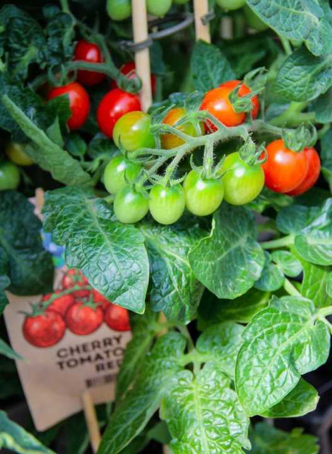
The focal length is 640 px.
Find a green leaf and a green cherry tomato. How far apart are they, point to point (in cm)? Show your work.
Green leaf: pixel (98, 245), depth ≈ 30.6 cm
Green cherry tomato: pixel (241, 180), depth ≈ 30.4 cm
Offset across the image ≈ 7.5 cm
Depth offset = 30.6 − 30.4 = 0.2 cm
Straight-line distance = √(offset across the image² + depth offset²) = √(7.5² + 0.2²) = 7.5 cm
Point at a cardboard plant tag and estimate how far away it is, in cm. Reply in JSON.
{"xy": [67, 343], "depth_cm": 39.2}
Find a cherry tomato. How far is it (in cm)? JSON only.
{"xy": [284, 168], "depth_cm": 32.3}
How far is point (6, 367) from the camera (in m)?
0.441
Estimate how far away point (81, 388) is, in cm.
40.6
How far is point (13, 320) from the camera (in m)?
0.381
